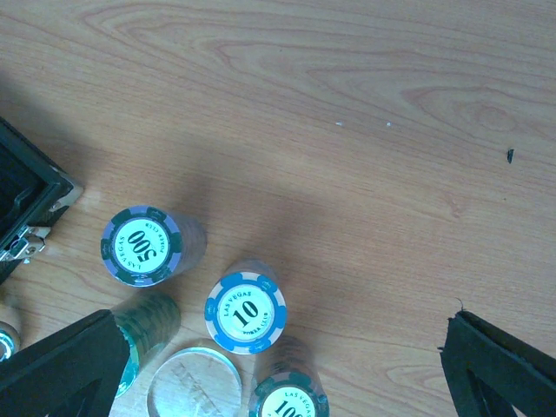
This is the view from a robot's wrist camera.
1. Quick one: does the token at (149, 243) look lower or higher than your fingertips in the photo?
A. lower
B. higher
B
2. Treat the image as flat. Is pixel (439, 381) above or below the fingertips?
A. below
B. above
A
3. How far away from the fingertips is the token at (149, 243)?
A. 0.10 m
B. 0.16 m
A
